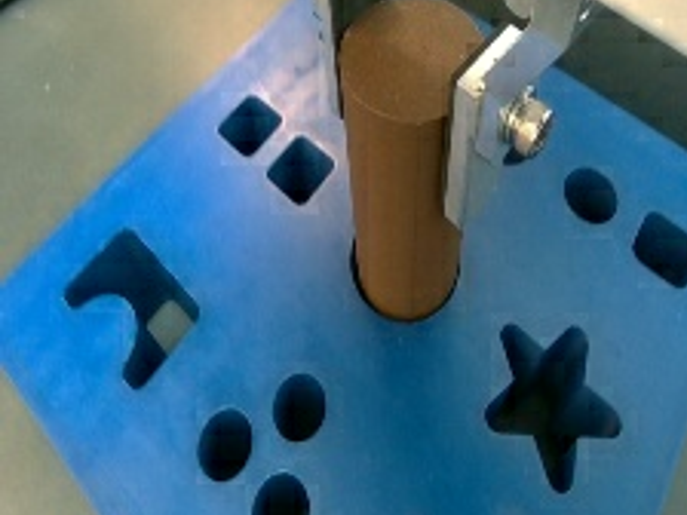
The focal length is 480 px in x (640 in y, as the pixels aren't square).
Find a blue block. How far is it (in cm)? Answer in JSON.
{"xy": [243, 498], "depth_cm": 15.3}
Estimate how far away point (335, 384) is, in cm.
16.9
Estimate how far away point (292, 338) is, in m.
0.18
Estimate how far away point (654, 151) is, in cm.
21.1
